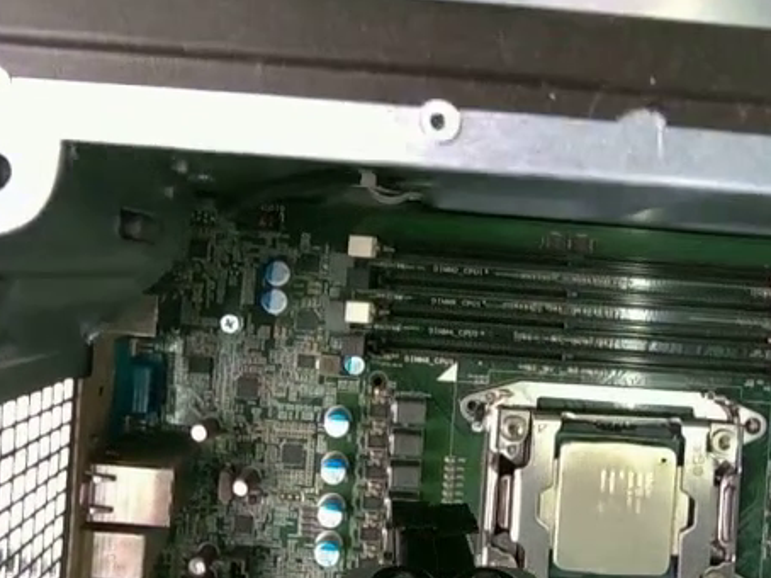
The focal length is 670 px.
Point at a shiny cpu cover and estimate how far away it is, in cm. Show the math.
Position in the image: (613, 510)
Edges: (539, 505), (687, 512)
Size in the image = sqrt((687 - 539)^2 + (512 - 505)^2) = 148 px
Actual size: about 4.9 cm
Depth = focal length * actual size / size in the image = 670 * 4.9 / 148 = 22.2 cm
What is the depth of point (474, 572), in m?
0.11
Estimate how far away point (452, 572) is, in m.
0.12
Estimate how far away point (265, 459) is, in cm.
22.1
